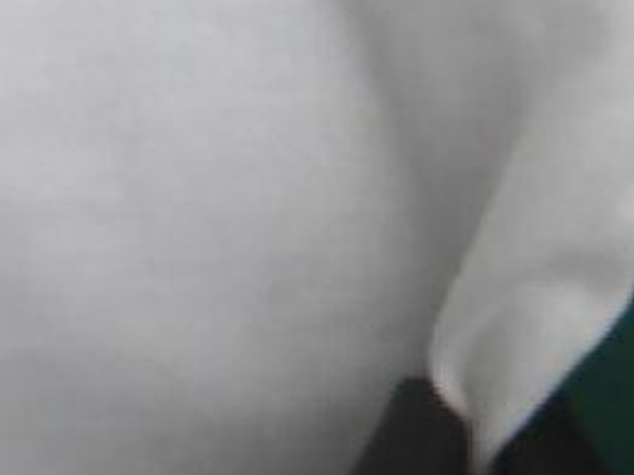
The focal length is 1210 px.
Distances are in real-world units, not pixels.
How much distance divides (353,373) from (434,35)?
0.033m

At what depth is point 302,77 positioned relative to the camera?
0.367 feet

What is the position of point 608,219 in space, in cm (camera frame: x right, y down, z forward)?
(2.6, -0.2, 10.6)

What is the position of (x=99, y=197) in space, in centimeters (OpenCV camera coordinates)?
(-2.0, -0.4, 11.7)

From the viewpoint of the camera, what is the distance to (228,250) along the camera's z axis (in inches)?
4.58

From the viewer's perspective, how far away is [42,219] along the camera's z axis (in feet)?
0.387

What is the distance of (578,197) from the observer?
10.5cm

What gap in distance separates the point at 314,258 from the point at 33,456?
0.111 feet

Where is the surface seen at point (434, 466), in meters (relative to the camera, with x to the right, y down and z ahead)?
(0.010, 0.019, 0.099)

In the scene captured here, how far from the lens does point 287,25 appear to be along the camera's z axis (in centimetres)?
11.1

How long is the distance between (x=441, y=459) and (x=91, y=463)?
39 millimetres

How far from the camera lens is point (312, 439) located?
0.119 meters

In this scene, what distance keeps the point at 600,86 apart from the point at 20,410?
6.3 centimetres

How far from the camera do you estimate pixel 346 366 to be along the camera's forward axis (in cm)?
11.6

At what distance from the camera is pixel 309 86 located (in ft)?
0.367

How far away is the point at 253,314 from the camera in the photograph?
11.7 cm

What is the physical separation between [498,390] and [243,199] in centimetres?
3.0
